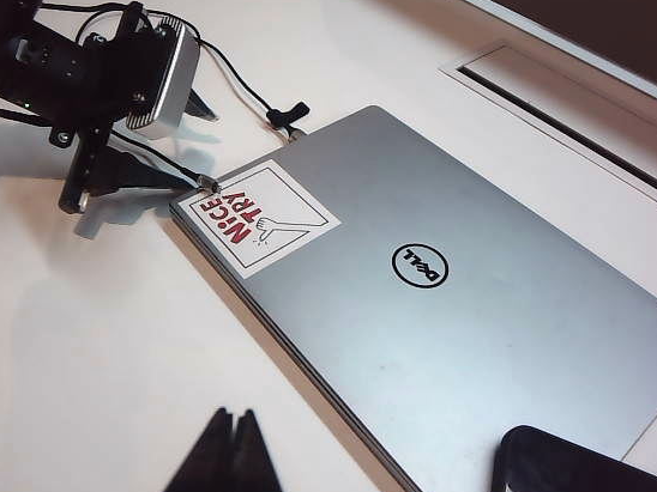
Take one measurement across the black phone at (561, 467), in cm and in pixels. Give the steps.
Real size ~ 7.8 cm
Edge pixels: (492, 467), (633, 467)
Apparent size = 633 - 492 = 141 px
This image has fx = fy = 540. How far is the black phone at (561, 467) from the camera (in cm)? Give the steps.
Distance from the camera = focal length * real size / apparent size = 540 * 7.8 / 141 = 29.9 cm
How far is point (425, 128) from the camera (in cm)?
53.5
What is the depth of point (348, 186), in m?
0.446
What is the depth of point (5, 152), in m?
0.480
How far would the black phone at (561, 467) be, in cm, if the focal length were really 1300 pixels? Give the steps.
Distance from the camera = focal length * real size / apparent size = 1300 * 7.8 / 141 = 71.9 cm
